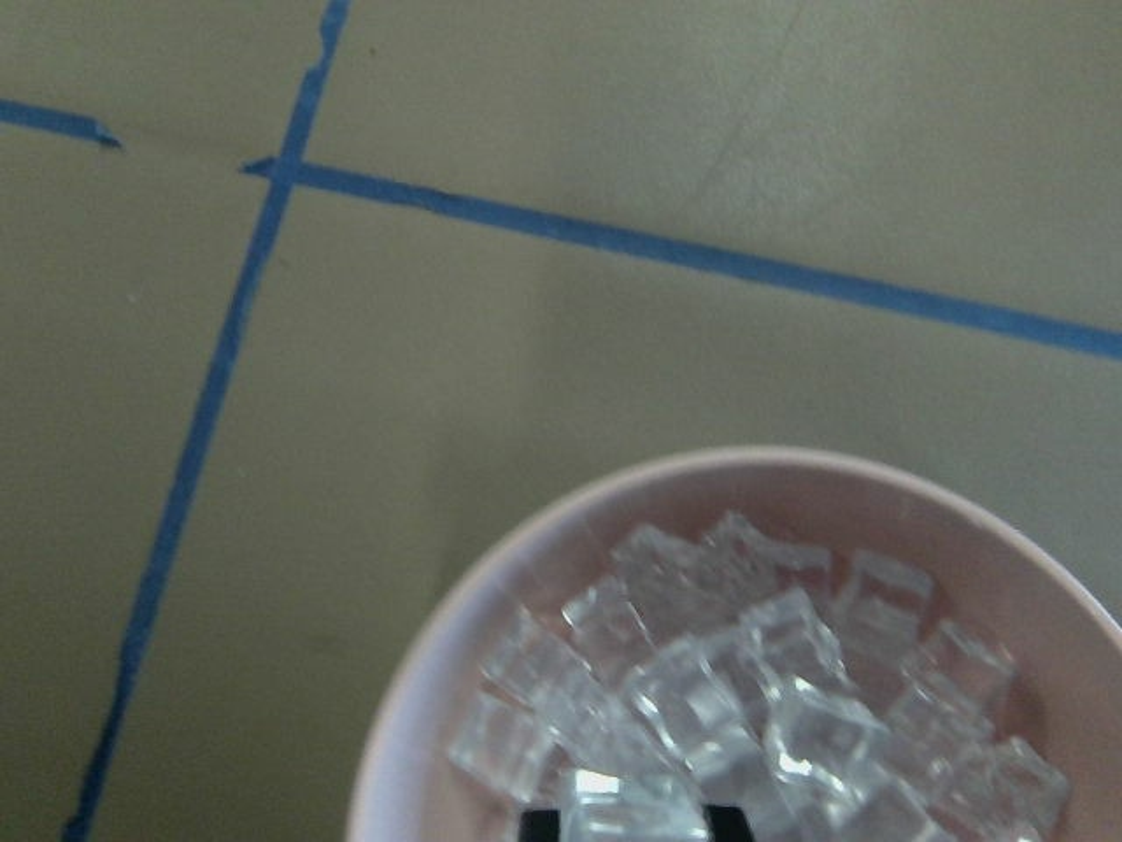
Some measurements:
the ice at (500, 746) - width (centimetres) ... 2.9
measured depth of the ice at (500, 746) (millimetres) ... 241
